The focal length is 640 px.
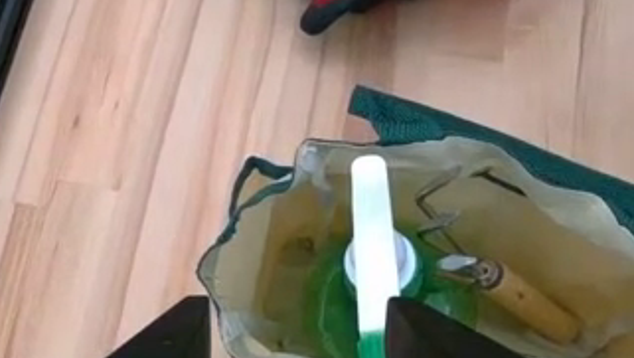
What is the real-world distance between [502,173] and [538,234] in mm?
30

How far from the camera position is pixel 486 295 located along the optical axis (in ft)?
0.890

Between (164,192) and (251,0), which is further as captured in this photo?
(251,0)

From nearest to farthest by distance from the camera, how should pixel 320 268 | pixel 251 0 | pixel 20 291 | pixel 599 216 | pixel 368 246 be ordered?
pixel 368 246
pixel 599 216
pixel 320 268
pixel 20 291
pixel 251 0

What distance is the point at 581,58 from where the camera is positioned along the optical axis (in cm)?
42.9

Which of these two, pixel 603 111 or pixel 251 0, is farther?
pixel 251 0

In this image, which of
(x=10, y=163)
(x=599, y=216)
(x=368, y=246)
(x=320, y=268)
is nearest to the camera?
(x=368, y=246)

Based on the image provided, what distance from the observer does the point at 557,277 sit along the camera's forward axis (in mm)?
266

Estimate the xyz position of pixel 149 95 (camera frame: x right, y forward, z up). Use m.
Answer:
(-0.116, 0.435, 0.057)

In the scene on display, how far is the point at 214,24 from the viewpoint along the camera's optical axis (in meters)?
0.452

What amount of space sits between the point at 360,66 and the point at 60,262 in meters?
0.236

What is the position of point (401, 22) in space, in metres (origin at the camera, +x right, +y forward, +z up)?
(0.055, 0.444, 0.104)

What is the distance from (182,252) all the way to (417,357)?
0.323 meters

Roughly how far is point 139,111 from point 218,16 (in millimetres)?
88

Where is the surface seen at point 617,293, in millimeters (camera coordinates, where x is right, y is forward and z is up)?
(115, 258, -45)

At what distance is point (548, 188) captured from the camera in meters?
0.256

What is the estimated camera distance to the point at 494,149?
10.03 inches

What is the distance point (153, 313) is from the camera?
385 mm

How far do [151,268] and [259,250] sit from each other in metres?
0.158

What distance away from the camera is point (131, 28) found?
0.454 m

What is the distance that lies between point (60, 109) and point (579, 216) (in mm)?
338

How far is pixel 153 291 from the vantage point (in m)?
0.389
